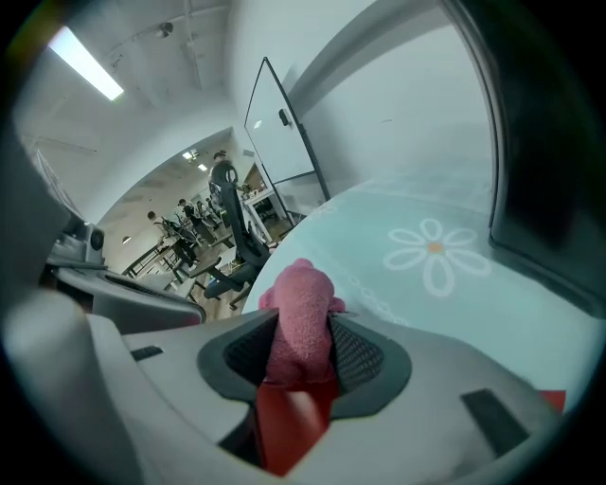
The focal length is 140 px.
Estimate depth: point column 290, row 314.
94 millimeters.
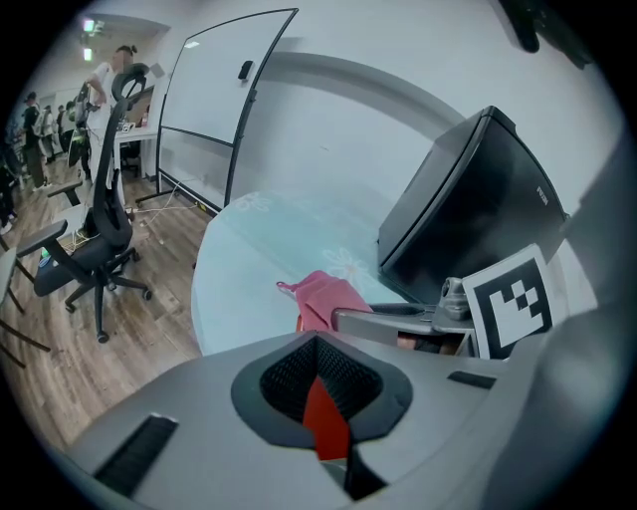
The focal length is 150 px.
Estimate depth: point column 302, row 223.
440 millimeters.
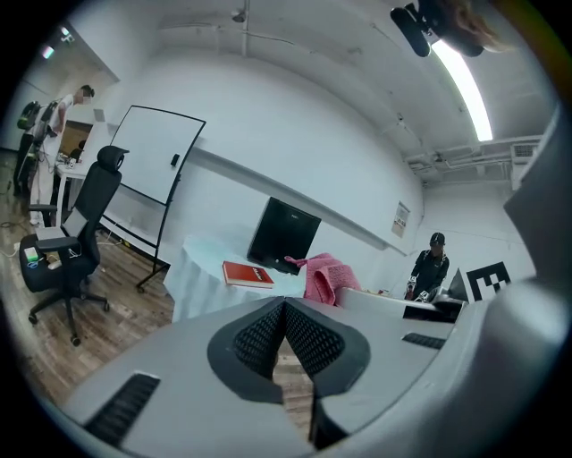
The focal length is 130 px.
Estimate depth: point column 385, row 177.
1739 millimeters.
